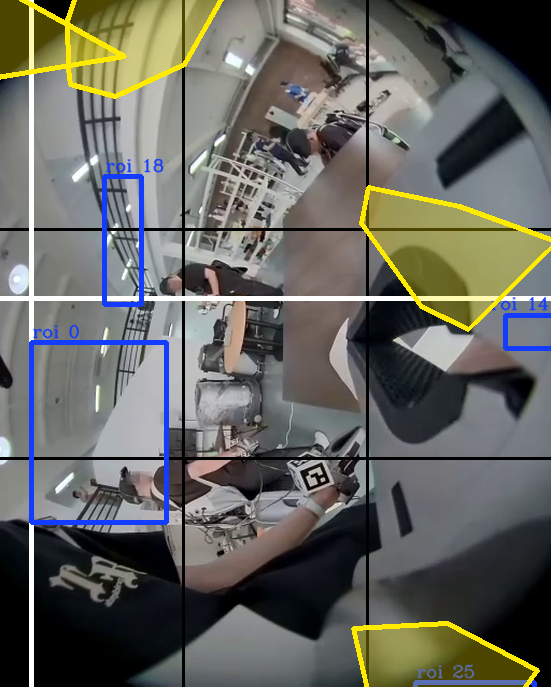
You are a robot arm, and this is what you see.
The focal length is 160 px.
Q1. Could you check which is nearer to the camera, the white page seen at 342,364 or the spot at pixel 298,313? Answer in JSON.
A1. {"answer": "white page seen at 342,364"}

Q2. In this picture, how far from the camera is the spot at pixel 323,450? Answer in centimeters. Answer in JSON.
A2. {"answer_cm": 34.7}

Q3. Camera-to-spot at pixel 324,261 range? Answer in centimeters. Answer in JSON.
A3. {"answer_cm": 60.2}

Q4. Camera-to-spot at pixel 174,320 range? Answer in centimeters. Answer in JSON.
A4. {"answer_cm": 576.0}

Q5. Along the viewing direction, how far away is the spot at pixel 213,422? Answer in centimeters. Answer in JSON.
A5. {"answer_cm": 238.9}

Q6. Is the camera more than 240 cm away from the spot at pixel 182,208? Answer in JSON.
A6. {"answer": true}

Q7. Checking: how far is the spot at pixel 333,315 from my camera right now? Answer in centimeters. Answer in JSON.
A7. {"answer_cm": 53.1}

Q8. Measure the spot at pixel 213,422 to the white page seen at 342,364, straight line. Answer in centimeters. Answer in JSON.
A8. {"answer_cm": 256.4}

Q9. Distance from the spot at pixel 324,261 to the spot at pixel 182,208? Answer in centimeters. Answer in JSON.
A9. {"answer_cm": 565.5}

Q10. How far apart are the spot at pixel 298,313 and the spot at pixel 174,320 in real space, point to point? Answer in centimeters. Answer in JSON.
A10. {"answer_cm": 635.7}

